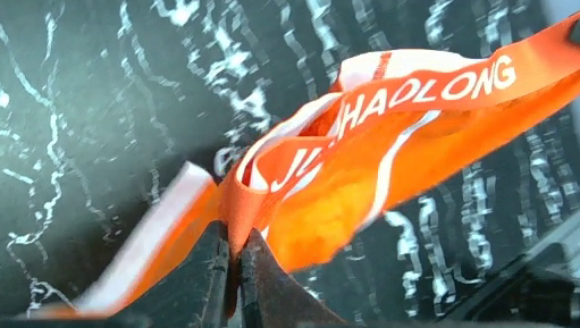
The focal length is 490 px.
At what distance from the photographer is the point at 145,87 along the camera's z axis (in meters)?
0.321

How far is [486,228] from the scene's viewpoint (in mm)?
537

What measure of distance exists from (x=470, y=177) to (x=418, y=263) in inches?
4.83

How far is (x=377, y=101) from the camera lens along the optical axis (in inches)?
8.30

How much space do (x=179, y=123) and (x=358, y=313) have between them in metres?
0.217

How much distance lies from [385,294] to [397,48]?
231mm

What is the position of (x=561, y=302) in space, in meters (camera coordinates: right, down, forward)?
(0.268, 0.138, 0.508)

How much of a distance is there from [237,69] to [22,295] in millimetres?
212

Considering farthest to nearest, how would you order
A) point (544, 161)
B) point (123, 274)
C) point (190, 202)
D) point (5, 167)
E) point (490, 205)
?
point (544, 161), point (490, 205), point (190, 202), point (123, 274), point (5, 167)

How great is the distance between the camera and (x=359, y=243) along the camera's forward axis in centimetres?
42.3

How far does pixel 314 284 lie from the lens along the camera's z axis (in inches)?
15.32

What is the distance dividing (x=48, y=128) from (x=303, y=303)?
247 mm

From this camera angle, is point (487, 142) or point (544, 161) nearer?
point (487, 142)

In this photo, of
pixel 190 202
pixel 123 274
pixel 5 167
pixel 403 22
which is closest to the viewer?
pixel 5 167

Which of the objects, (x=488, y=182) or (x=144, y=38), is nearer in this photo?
(x=144, y=38)

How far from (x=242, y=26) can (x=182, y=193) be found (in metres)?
0.141

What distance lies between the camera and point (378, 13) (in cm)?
47.3

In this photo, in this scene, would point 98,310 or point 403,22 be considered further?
point 403,22

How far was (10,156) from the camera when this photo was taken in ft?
0.872

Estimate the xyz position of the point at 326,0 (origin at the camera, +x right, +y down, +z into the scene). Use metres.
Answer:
(0.030, -0.141, 0.433)

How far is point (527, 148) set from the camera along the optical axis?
0.606 metres

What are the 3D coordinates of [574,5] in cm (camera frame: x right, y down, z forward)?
(37.6, -21.1, 69.1)

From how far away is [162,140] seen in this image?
0.324 metres
